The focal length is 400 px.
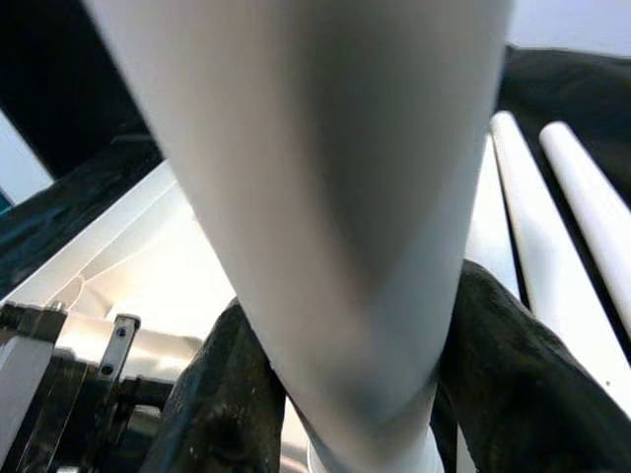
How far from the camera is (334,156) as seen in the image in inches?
1.73

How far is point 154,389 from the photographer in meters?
0.178

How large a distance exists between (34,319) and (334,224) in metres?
0.129

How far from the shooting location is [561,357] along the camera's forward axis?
57mm

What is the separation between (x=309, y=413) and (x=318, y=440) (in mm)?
11

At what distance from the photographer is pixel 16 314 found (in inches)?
5.15

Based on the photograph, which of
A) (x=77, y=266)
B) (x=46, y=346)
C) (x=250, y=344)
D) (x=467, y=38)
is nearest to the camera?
(x=467, y=38)

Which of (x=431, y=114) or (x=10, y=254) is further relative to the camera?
(x=10, y=254)

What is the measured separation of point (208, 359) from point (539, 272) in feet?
0.717

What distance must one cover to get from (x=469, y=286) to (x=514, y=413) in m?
0.021

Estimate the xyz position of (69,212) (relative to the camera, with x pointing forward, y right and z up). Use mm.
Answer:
(371, -229, 18)

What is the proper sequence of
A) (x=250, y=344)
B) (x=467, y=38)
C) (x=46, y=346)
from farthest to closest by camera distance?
(x=46, y=346) > (x=250, y=344) > (x=467, y=38)

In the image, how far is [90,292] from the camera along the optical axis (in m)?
0.287

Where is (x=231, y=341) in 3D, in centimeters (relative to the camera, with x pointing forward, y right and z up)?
(6.3, -1.3, -1.7)

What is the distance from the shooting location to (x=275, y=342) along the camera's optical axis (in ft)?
0.194

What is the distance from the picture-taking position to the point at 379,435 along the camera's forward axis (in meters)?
0.071

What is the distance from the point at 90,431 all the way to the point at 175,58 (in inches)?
6.67

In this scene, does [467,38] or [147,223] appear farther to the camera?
[147,223]

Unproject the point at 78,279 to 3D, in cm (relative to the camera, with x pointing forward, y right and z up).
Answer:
(28.7, -17.1, -3.4)

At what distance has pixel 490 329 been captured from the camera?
62 millimetres

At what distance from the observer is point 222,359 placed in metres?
0.061

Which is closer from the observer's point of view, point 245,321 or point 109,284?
point 245,321
